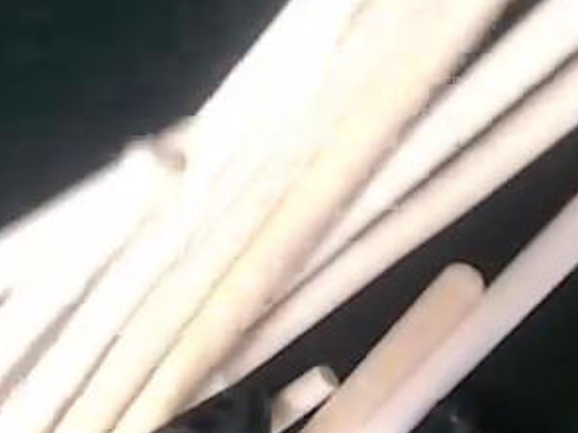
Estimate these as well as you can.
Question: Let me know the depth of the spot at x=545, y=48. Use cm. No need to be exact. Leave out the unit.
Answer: 10

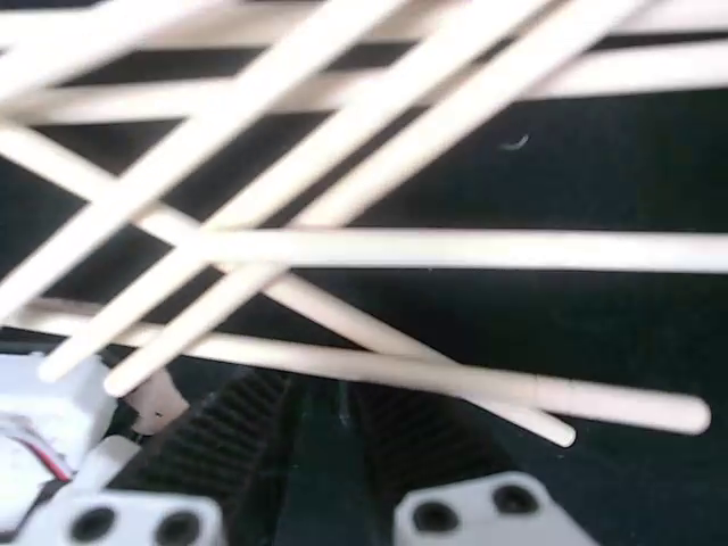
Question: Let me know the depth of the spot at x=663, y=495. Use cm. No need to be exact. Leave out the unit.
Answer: 14

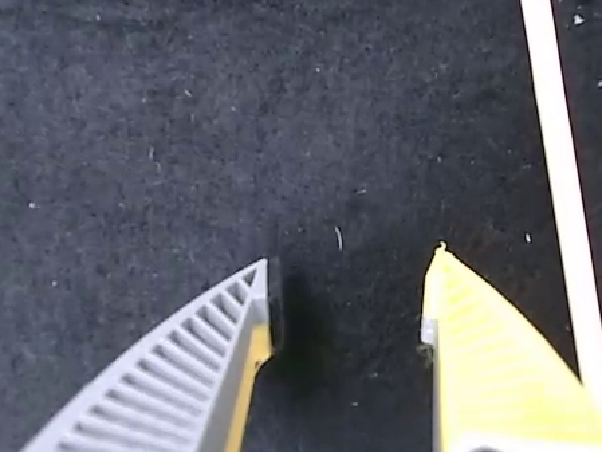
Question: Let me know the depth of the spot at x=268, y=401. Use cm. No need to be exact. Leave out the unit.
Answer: 14

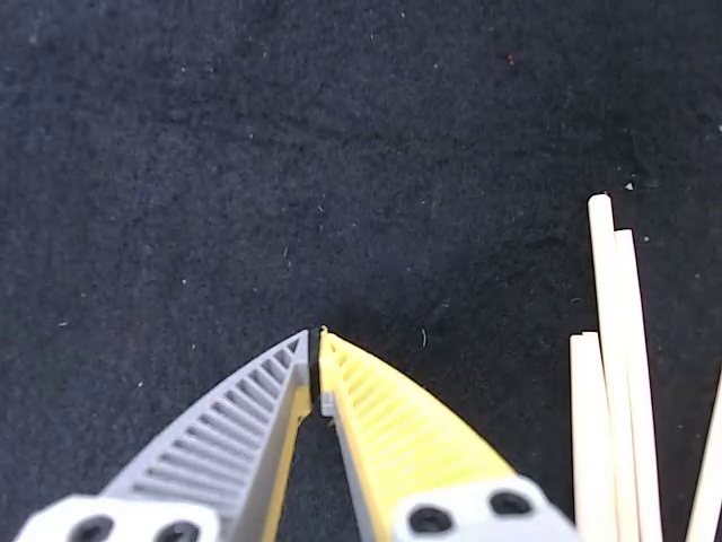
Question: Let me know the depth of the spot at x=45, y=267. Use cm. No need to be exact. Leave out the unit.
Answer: 14

